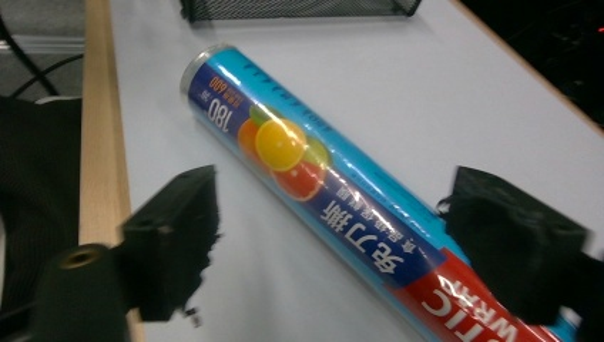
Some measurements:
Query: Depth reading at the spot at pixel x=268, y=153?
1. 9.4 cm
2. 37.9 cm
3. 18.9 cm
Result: 3.
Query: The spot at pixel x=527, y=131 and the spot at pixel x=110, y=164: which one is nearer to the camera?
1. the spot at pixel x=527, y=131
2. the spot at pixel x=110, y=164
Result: 2.
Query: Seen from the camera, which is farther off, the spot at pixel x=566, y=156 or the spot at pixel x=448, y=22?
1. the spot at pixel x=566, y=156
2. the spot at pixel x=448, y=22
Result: 2.
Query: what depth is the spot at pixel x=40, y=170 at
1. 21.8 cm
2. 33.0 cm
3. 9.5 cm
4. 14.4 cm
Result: 1.
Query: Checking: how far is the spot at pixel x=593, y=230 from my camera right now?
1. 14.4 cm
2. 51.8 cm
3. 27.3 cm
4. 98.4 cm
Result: 3.
